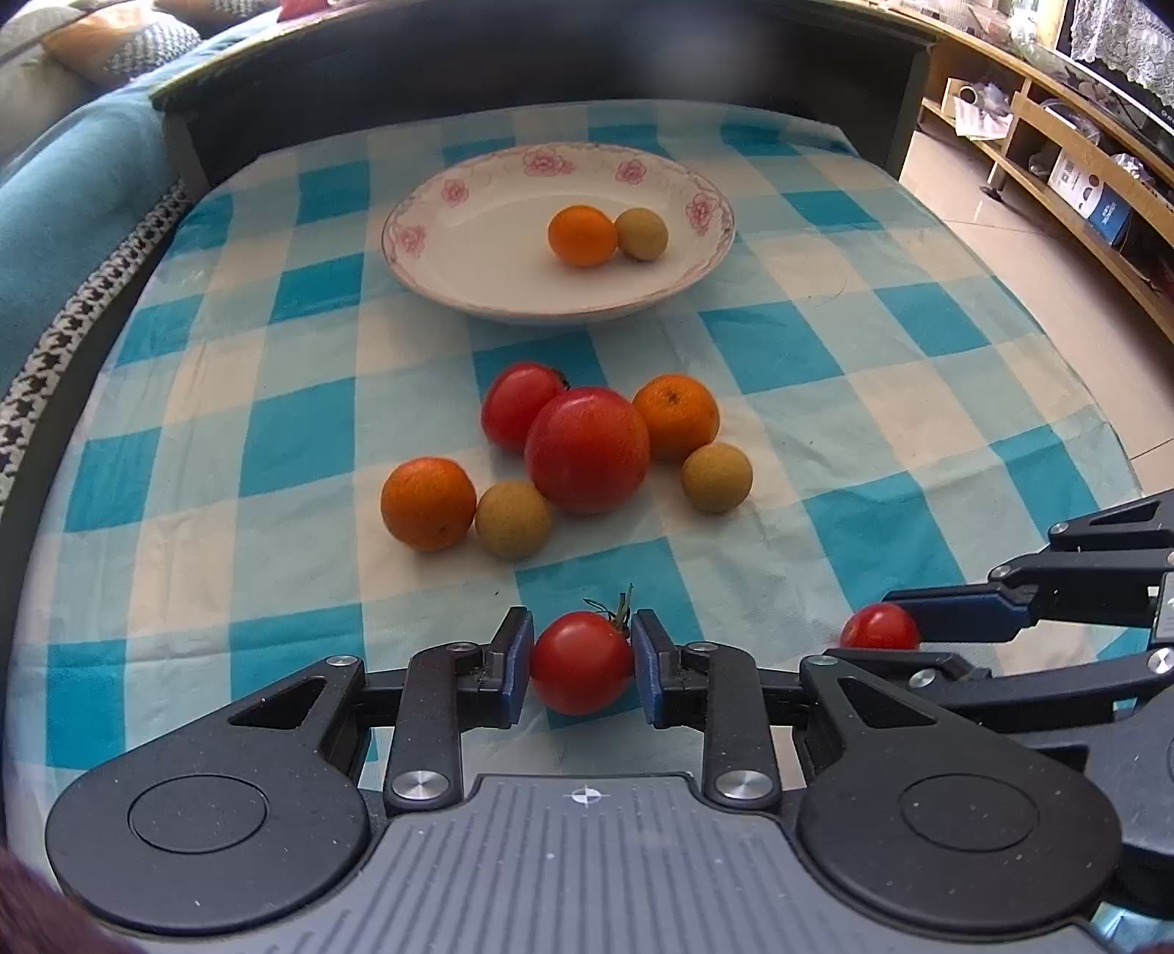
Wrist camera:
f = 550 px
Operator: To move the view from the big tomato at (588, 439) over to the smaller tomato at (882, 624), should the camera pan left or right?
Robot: Right.
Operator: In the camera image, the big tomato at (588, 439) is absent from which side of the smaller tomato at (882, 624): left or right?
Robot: Right.
